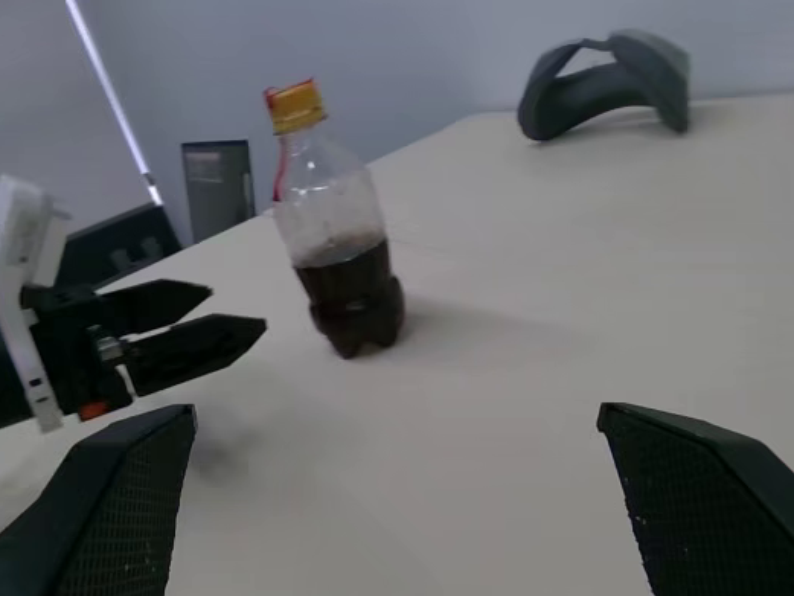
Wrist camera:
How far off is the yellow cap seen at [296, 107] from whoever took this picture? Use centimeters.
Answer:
about 33.6 centimeters
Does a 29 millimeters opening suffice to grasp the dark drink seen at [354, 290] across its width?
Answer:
no
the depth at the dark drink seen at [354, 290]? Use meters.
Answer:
about 0.366 meters
